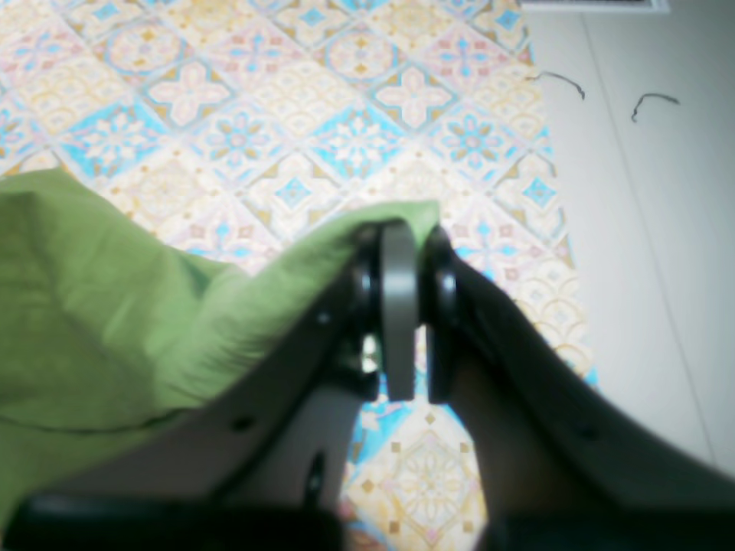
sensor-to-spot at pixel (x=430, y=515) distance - 11.7 inches.
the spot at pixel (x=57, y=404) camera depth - 11.9 inches.
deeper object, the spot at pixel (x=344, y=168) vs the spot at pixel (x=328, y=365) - The spot at pixel (x=344, y=168).
